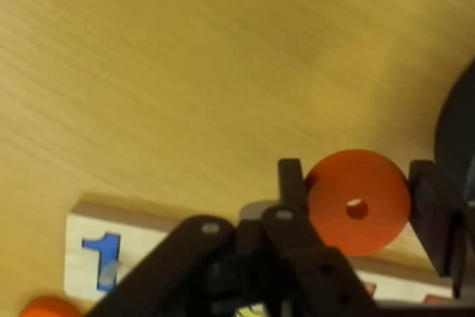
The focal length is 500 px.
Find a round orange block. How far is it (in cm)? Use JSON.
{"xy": [336, 203], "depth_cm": 15.8}
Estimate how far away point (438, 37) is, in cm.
20.6
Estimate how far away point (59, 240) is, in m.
0.263
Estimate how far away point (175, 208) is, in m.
0.250
